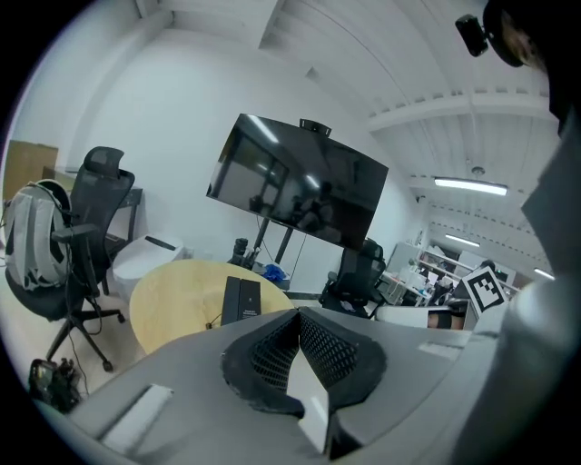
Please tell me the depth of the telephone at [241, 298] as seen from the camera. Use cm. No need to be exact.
About 38 centimetres.
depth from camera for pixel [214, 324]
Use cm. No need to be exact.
About 31 centimetres.
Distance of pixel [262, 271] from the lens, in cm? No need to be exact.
About 88 centimetres.
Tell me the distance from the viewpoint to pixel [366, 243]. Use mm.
About 1341 millimetres.
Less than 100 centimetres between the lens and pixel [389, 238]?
Nope.
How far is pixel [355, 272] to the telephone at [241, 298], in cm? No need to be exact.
About 126 centimetres.
